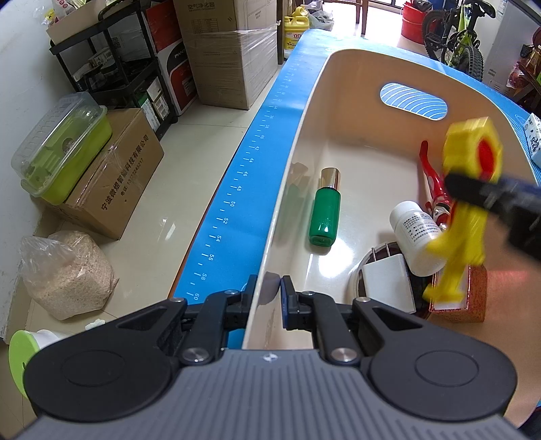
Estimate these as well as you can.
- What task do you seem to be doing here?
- I seem to be picking items out of a large bin or putting them into it.
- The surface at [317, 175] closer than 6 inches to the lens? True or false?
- false
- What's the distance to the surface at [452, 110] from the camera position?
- around 7.8 inches
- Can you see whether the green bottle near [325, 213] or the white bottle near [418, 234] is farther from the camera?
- the green bottle
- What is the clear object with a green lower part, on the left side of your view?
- It is a plastic container, see-through on top and green below.
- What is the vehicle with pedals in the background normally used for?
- A bicycle is normally used for riding from place to place.
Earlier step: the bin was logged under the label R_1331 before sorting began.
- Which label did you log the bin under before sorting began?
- R_1331
